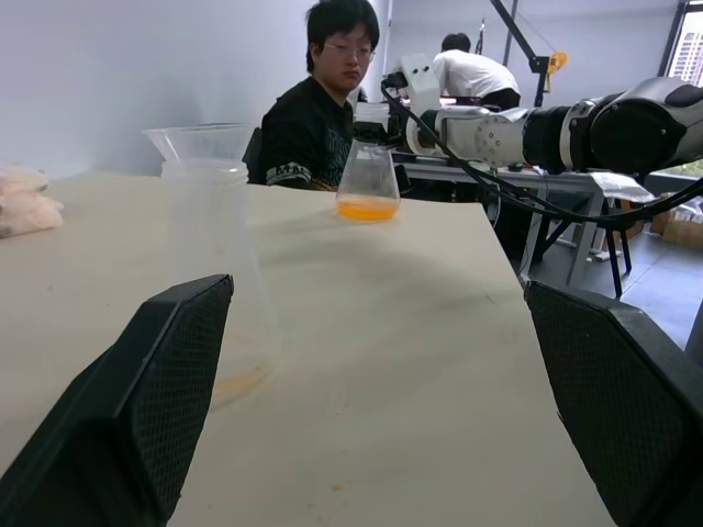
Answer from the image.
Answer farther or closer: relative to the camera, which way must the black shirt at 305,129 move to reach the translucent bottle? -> closer
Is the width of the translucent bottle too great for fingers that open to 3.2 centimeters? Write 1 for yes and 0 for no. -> 1
